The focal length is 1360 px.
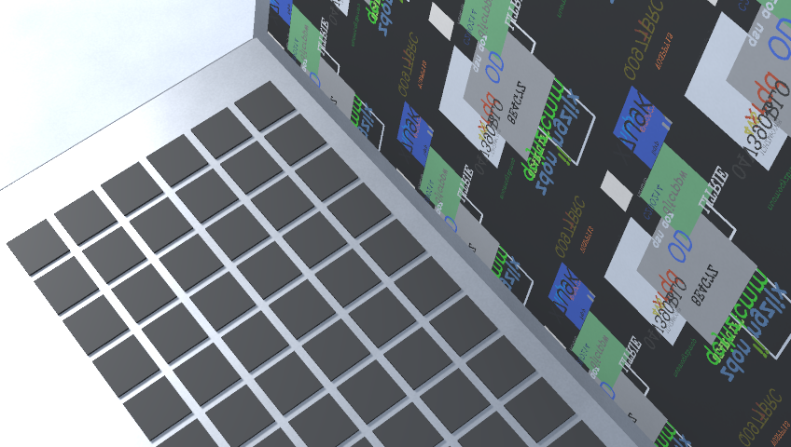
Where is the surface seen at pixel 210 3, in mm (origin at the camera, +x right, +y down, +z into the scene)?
(-73, -87, 536)

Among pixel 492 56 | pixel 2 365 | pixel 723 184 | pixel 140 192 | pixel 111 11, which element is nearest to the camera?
pixel 723 184

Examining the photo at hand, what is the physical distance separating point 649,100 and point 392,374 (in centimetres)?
13.7

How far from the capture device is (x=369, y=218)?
0.468 meters

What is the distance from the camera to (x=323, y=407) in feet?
1.419

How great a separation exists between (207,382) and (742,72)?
20.4 cm

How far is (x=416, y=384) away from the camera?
43.6 centimetres

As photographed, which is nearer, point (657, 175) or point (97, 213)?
point (657, 175)

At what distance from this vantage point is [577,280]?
0.410 m

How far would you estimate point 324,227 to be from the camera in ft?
1.532

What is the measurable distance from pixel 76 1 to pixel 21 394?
0.175 meters

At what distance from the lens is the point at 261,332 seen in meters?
0.447

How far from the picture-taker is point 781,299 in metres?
0.342

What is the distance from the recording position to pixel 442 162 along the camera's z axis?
443mm

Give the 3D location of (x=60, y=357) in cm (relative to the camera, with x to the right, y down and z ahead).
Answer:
(-11.0, 4.4, 44.5)

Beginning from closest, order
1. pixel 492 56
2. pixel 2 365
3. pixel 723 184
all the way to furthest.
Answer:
1. pixel 723 184
2. pixel 492 56
3. pixel 2 365

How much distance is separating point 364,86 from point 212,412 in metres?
0.121

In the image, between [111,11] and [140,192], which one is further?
[111,11]

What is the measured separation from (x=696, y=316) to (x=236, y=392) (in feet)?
0.494

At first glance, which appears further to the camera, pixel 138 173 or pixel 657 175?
pixel 138 173

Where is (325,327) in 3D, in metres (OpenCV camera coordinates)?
(-0.023, 0.034, 0.448)

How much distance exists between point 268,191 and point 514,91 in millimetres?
116

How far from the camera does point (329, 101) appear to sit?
0.488 m
